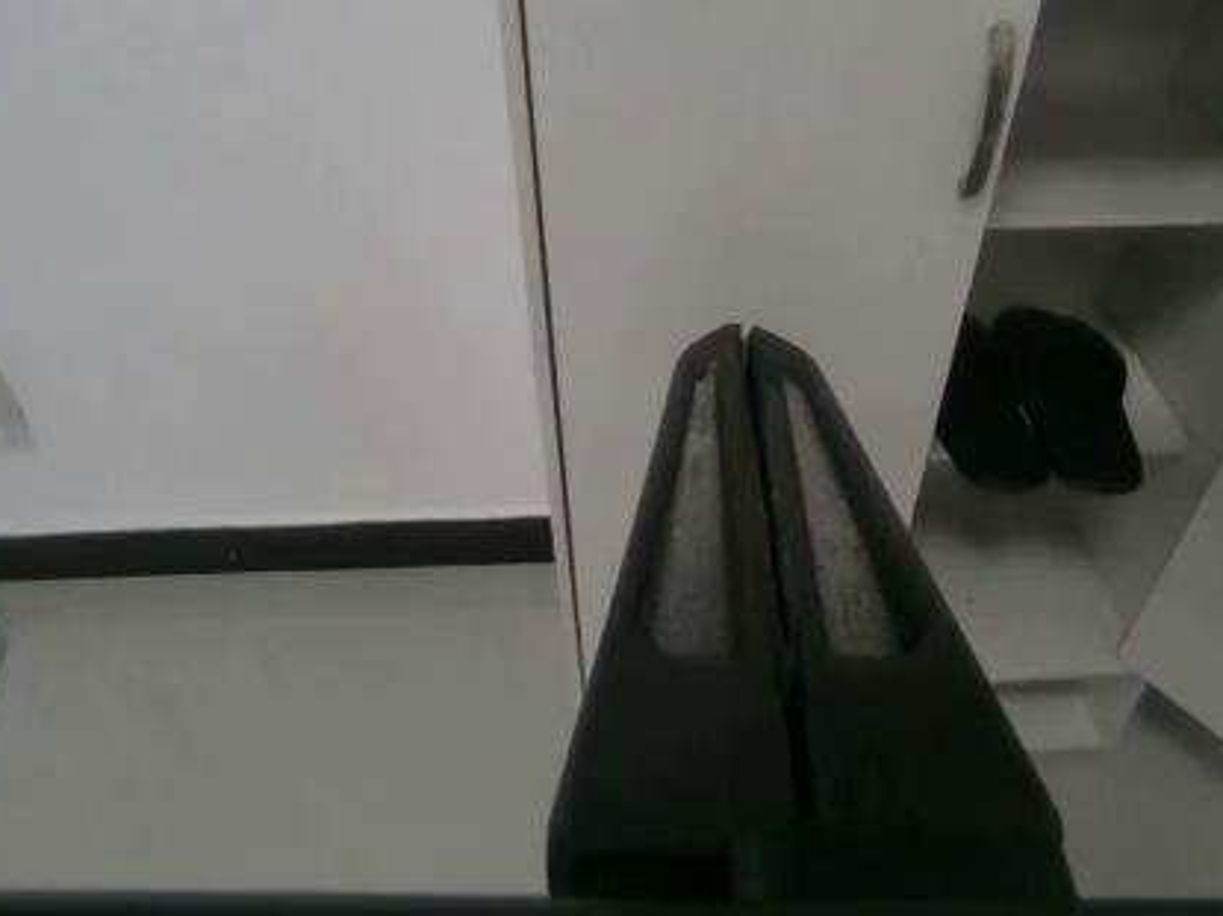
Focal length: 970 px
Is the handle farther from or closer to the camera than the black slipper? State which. closer
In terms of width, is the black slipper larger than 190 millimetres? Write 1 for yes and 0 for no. 0
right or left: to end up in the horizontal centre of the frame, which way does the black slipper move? left
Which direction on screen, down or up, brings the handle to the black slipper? down
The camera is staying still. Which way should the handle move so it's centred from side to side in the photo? left
